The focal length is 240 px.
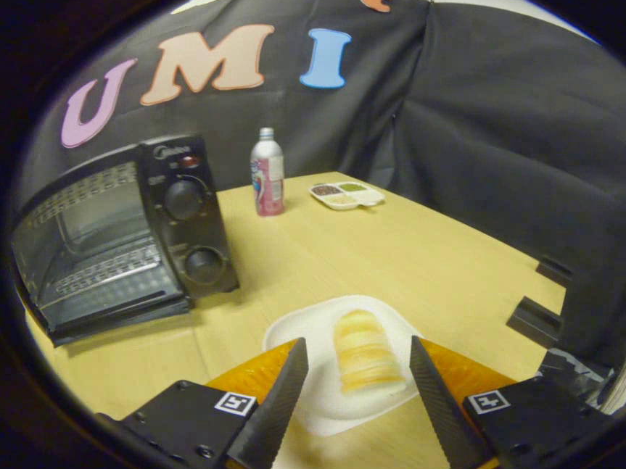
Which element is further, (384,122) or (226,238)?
(384,122)

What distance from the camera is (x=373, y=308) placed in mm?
232

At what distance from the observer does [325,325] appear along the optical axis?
21.8 centimetres

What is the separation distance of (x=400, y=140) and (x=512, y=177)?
1.691 ft

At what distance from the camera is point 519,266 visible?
12.31 inches

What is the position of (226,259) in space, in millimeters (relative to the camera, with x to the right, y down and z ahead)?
(-94, 29, 243)

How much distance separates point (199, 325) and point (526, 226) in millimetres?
904

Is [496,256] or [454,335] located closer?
[454,335]

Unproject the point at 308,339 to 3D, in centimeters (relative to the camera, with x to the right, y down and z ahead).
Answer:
(-0.8, 11.2, 20.3)

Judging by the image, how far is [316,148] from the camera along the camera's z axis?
0.761m

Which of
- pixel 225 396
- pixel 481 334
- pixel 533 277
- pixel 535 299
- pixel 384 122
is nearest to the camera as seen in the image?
pixel 225 396

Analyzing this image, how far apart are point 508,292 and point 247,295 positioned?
0.367 m

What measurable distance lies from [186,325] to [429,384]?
23.8 centimetres

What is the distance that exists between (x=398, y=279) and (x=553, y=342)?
0.774ft

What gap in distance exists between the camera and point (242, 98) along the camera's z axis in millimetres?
550

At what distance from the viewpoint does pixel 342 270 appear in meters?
0.306

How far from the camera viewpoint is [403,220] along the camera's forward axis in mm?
449

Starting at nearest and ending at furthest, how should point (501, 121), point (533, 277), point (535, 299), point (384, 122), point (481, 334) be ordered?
point (481, 334), point (535, 299), point (533, 277), point (501, 121), point (384, 122)

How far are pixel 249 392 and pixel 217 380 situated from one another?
0.019 metres

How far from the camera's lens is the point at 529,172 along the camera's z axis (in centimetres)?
49.5

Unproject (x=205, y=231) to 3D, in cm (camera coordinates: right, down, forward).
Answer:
(-10.3, -0.5, 21.1)

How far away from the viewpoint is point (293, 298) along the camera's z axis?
26.1 cm

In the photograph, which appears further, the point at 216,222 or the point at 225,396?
the point at 216,222
